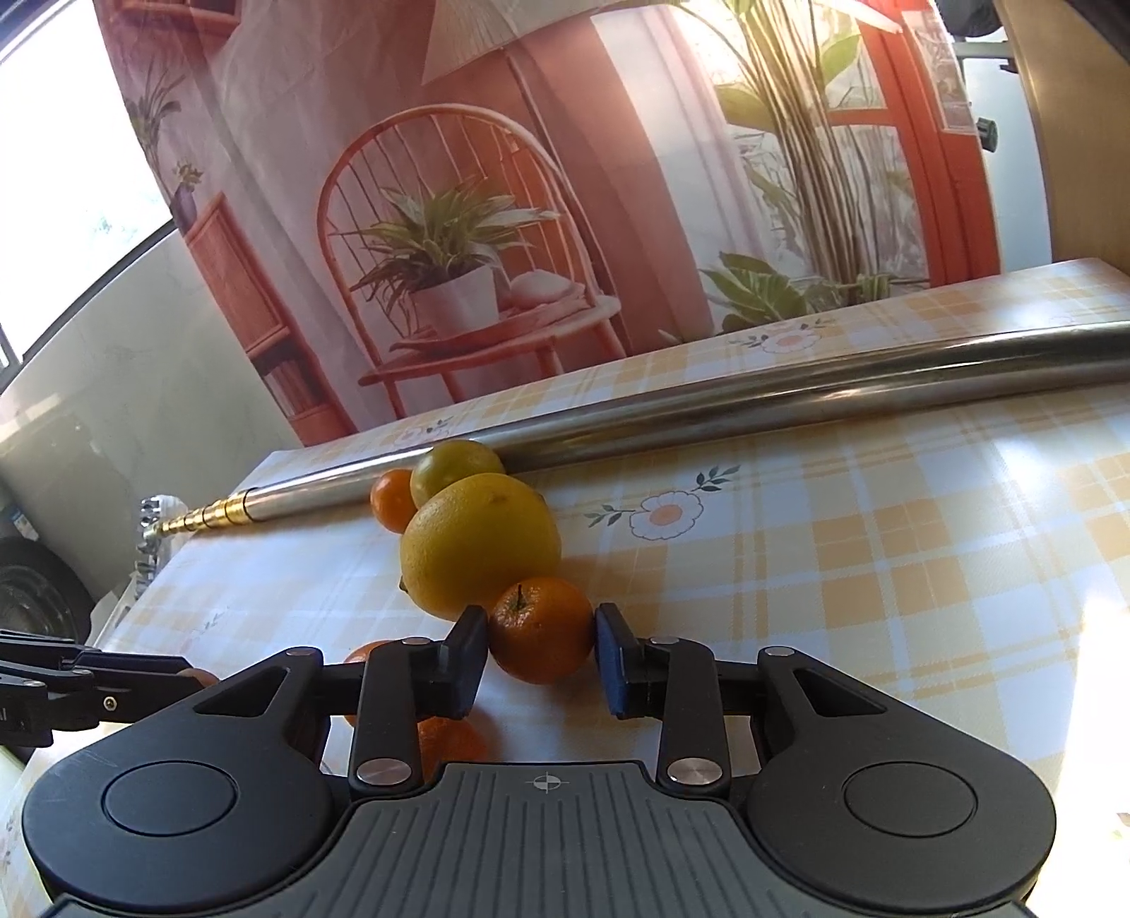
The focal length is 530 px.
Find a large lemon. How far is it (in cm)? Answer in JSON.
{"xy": [484, 534], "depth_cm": 18.0}
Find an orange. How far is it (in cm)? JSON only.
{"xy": [539, 629], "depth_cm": 13.5}
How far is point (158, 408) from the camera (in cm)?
106.8
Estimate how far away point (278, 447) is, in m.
1.228
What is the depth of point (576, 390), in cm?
36.2
